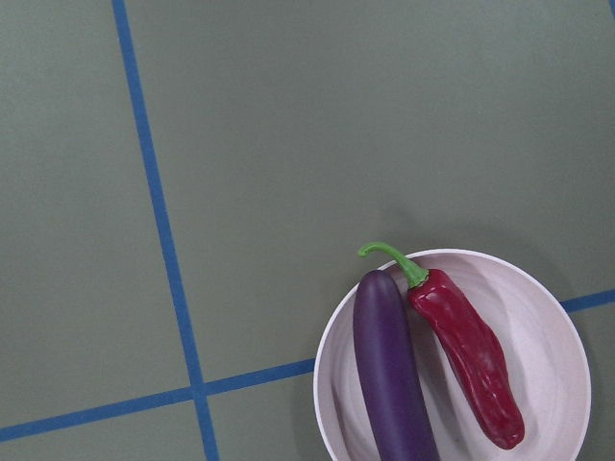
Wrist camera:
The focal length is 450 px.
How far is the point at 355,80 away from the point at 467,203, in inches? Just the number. 5.4
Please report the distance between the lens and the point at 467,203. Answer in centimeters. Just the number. 36.0
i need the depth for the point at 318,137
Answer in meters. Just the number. 0.363
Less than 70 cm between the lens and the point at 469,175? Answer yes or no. yes
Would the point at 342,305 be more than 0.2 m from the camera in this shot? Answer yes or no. yes
